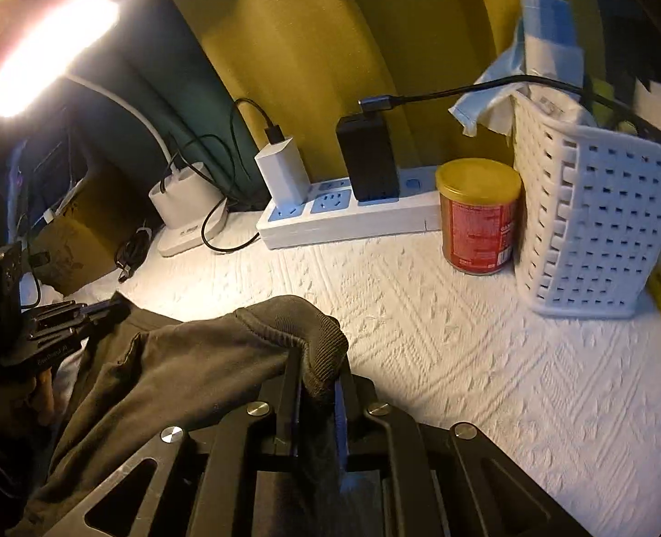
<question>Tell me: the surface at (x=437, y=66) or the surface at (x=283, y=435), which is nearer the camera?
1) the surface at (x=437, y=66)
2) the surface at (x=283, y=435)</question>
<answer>2) the surface at (x=283, y=435)</answer>
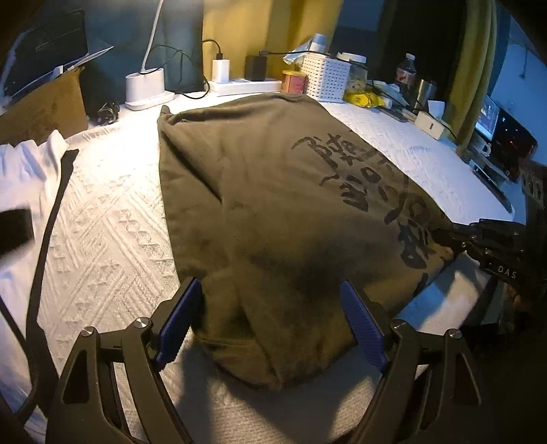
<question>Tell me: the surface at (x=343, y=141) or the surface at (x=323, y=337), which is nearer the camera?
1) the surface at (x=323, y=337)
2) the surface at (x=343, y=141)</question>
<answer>1) the surface at (x=323, y=337)</answer>
